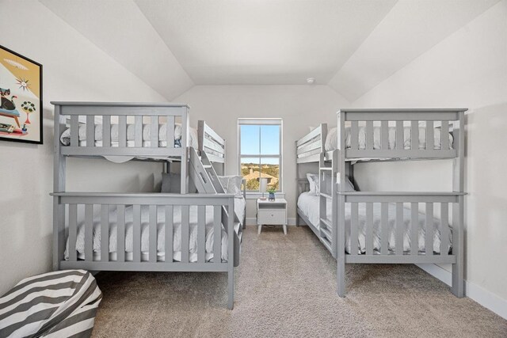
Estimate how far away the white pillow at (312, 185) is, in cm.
389.5
